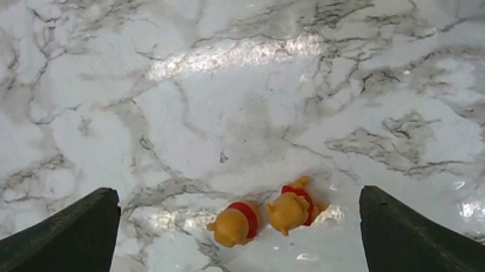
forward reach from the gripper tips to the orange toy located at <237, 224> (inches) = 2.9
